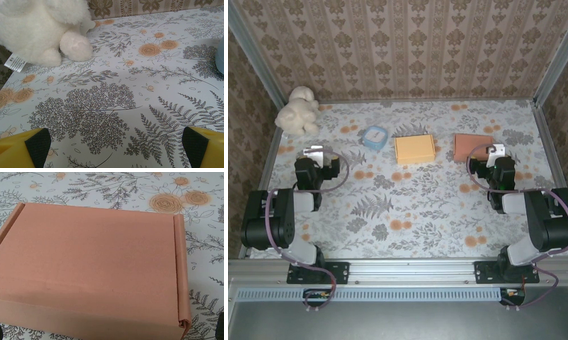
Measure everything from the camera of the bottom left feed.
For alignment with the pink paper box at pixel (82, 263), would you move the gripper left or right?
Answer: left
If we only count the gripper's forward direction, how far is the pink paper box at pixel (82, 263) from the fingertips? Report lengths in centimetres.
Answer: 7.1
